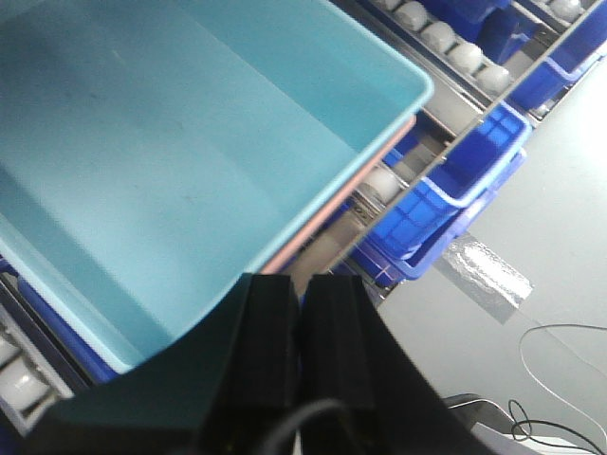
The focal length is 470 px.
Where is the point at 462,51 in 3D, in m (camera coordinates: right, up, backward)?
(0.163, 0.147, -0.452)

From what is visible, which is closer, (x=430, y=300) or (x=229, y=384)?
(x=229, y=384)

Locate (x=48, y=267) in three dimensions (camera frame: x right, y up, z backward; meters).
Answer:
(-0.155, -0.040, -0.300)

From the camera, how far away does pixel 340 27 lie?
0.305 metres

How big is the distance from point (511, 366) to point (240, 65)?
3.797ft

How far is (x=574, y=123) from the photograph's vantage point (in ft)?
4.407

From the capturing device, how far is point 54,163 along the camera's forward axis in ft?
1.088

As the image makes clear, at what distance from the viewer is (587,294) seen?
50.97 inches

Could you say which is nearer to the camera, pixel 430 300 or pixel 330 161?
pixel 330 161

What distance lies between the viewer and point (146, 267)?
334mm

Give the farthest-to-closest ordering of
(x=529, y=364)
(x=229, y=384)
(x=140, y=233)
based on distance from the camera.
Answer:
(x=529, y=364) → (x=140, y=233) → (x=229, y=384)

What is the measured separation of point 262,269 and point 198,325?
0.568ft

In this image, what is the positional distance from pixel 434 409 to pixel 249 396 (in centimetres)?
2.9

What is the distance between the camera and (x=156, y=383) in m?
0.072

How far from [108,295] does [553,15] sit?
54.1cm

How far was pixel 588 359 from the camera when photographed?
1.251 meters

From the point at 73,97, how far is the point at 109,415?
34.6 cm

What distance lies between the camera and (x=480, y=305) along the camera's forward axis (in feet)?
4.125

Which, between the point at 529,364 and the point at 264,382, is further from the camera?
the point at 529,364

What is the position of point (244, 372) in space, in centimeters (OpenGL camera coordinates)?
(-0.8, -2.9, -8.2)

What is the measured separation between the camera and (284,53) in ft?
1.239

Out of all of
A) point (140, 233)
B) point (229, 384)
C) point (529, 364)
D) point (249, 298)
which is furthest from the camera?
point (529, 364)
